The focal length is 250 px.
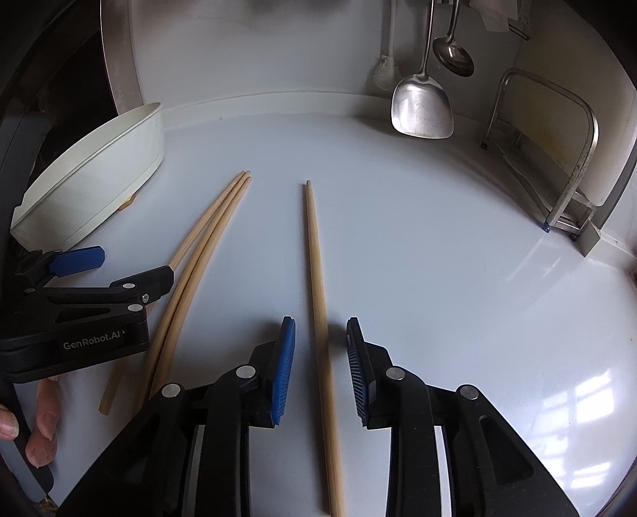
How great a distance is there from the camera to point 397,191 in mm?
211

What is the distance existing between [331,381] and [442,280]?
10.0 centimetres

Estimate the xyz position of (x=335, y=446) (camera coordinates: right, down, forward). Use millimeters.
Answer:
(7, 82, 92)

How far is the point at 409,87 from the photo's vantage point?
242 millimetres

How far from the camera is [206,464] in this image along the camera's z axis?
0.131 ft

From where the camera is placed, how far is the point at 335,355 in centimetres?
12.2

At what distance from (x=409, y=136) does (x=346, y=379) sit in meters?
0.336

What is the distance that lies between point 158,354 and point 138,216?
16.0 cm

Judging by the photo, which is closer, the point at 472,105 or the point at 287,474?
the point at 287,474

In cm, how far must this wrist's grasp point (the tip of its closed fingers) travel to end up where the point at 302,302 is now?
2.4

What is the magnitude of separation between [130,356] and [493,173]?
432 mm

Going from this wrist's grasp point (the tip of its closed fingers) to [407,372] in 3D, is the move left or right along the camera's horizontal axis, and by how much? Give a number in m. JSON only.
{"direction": "right", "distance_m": 0.030}

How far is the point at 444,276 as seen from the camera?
153 millimetres

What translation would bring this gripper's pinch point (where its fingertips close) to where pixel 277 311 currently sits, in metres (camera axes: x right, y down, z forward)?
(-0.025, -0.012, 0.008)

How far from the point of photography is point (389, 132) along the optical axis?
12.06 inches

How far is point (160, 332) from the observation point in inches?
4.78

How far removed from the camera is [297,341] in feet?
0.416

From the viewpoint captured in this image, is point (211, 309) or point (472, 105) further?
point (472, 105)

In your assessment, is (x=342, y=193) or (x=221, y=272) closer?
(x=221, y=272)

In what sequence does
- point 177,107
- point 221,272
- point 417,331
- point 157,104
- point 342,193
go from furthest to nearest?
1. point 177,107
2. point 157,104
3. point 342,193
4. point 221,272
5. point 417,331

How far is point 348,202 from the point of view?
19.8 centimetres

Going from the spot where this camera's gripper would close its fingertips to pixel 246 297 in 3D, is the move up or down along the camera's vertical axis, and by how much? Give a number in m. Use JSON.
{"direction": "up", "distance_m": 0.020}

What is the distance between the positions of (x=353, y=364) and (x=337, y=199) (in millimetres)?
143

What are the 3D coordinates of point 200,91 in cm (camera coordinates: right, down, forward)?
(-22.3, -33.3, 32.5)

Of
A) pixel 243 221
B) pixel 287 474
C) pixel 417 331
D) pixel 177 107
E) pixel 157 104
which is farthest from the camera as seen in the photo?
pixel 177 107

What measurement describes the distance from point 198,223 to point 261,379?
0.151 m

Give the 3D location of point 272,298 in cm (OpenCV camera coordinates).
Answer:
(-2.8, 1.7, 14.2)
